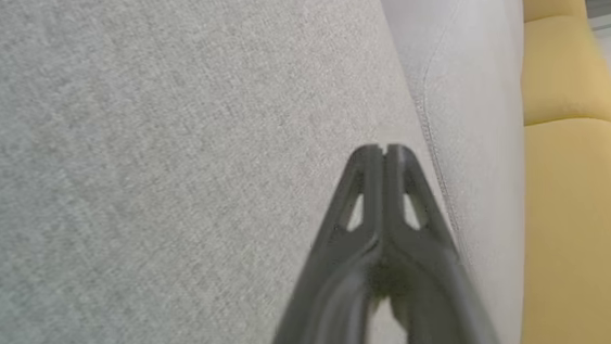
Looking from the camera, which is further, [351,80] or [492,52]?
[492,52]

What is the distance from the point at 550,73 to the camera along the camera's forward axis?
6.251 ft

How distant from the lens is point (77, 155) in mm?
145

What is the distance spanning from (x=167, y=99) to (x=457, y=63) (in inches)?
25.44

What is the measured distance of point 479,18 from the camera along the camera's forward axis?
976 mm

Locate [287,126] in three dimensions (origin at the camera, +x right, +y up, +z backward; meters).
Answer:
(-0.007, 0.020, -0.230)

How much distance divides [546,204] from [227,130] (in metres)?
1.240

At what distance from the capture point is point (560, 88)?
1.776m

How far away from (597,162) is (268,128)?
139.0cm

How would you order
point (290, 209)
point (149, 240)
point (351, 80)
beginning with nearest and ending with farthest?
point (149, 240), point (290, 209), point (351, 80)

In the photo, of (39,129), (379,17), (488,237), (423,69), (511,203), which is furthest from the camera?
(511,203)

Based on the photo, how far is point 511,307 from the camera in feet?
2.673

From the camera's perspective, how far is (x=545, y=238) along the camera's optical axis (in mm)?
1154

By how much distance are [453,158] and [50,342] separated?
22.31 inches

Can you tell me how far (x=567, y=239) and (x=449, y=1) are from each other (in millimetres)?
604

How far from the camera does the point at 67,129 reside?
0.473 feet

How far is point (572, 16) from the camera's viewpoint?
2496 millimetres

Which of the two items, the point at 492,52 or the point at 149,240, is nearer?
the point at 149,240

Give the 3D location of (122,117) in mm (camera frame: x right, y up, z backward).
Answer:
(-52, 16, -158)

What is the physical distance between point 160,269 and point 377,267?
0.338 ft

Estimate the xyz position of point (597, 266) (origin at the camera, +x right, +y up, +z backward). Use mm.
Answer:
(592, -195, -1025)

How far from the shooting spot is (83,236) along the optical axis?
0.144 m
